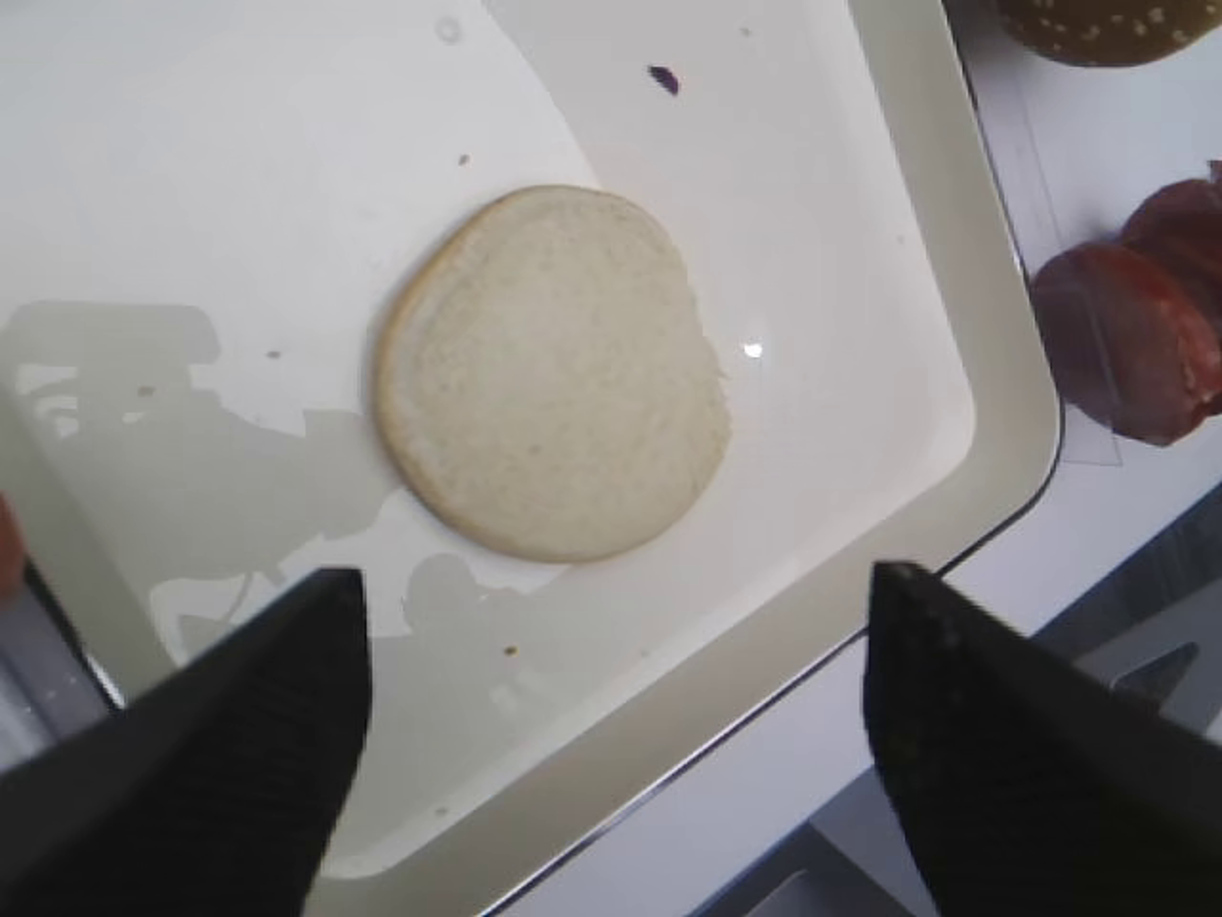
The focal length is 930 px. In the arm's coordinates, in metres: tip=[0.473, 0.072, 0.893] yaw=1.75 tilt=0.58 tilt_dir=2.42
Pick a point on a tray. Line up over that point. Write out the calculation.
Tray: at (231, 172)
Going straight down, the gripper lands at: (395, 524)
Offset right in the image ≈ -0.035 m
Offset up in the image ≈ 0.077 m
Image right, in the arm's axes = (cos(yaw), sin(yaw)) = (cos(1.75), sin(1.75)) = (-0.178, 0.984)
Image up, in the arm's axes = (-sin(yaw), cos(yaw)) = (-0.984, -0.178)
Move = offset right × image right + offset up × image up = -0.035 × (-0.178, 0.984) + 0.077 × (-0.984, -0.178) = (-0.070, -0.048) m
Goal = tip + move = (0.473, 0.072) + (-0.070, -0.048) = (0.403, 0.024) m
Distance to move = √((-0.070)² + (-0.048)²) = 0.085 m
Lined up to begin with (within 0.02 m)? 0.085 ≥ 0.02, so no
